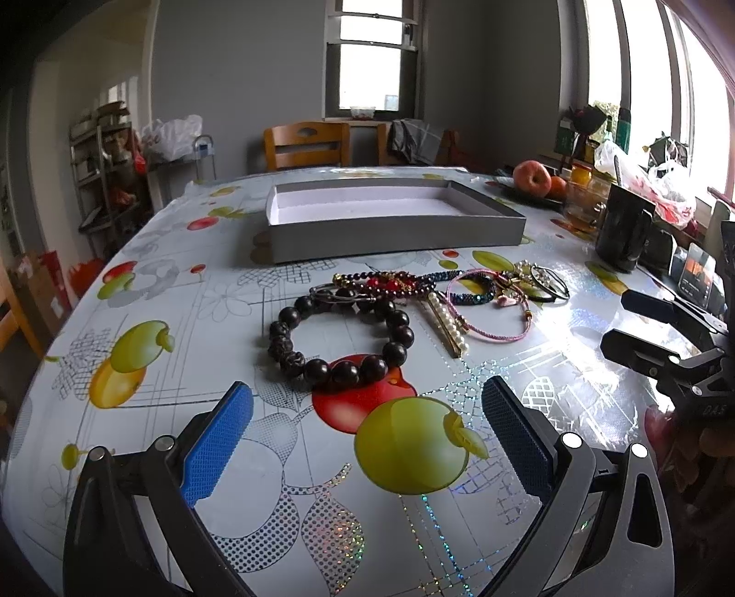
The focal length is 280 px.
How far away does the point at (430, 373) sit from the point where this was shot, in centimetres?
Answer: 15.2 cm
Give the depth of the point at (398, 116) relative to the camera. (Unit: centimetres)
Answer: 131.6 cm
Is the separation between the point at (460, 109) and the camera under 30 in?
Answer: no
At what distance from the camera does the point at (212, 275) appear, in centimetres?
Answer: 23.3 cm
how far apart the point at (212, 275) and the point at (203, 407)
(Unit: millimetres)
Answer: 147 mm
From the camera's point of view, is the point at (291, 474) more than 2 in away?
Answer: yes
